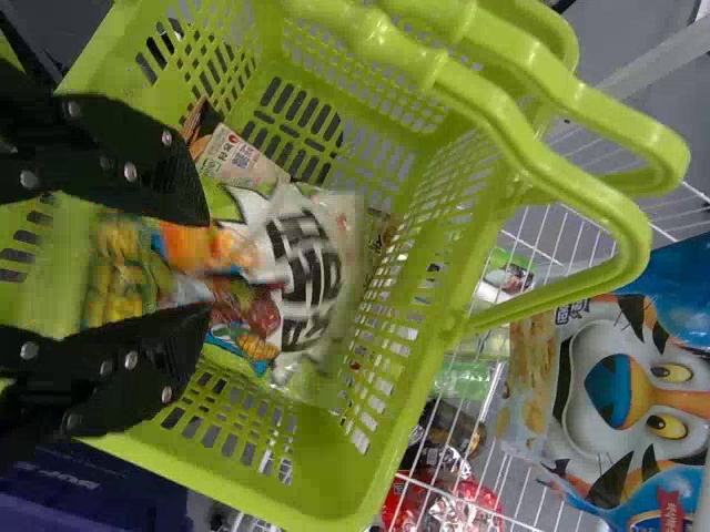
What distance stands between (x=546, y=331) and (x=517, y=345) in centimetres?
3.8

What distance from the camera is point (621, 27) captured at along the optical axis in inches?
60.00

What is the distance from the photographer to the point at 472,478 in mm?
503

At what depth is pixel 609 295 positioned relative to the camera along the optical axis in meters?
0.373

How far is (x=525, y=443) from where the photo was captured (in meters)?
0.391

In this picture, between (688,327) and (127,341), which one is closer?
(127,341)

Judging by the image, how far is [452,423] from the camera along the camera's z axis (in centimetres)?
65.7

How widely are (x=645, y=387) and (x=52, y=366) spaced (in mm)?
364

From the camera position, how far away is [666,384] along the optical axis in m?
0.312

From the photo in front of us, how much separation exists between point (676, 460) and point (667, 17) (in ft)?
6.195

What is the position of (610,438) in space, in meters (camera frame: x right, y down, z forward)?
(0.190, 0.133, 0.328)

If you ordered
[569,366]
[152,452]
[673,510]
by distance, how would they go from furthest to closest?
[569,366] > [673,510] > [152,452]

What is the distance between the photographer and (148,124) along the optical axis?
13.7cm

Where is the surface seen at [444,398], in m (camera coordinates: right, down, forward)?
(0.130, 0.209, 0.673)

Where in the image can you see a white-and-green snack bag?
(298,259)

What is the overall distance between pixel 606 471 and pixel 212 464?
0.286 metres

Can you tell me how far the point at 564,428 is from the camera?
35.9 centimetres

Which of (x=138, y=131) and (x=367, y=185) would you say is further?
(x=367, y=185)
